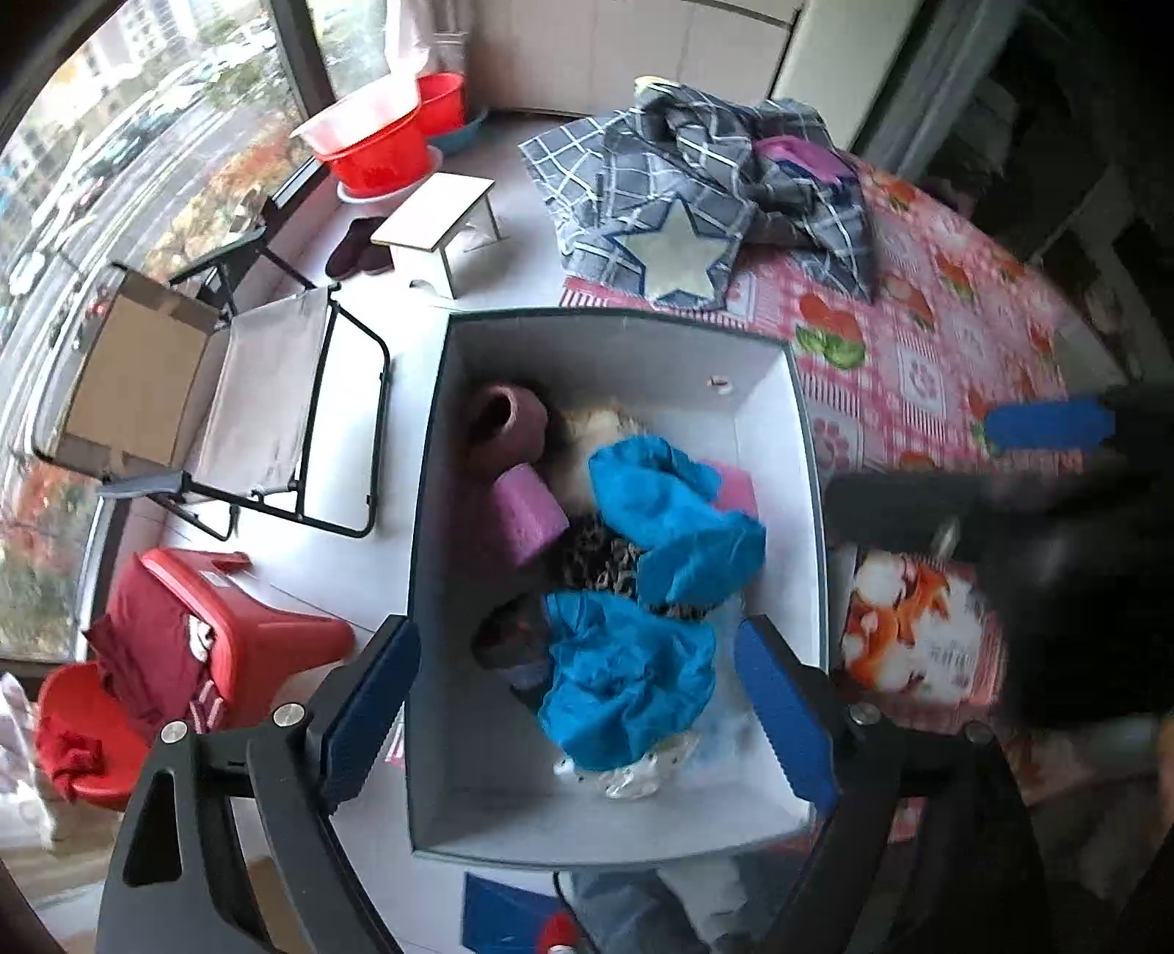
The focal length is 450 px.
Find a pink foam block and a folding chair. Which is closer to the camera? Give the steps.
Pink foam block: at (525, 525), depth ≈ 24.2 cm
Folding chair: at (271, 396), depth ≈ 64.4 cm
Comparison: 24.2 < 64.4
Answer: pink foam block
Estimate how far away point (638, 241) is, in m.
0.339
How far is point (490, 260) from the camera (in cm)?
101.0
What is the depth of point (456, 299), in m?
0.978
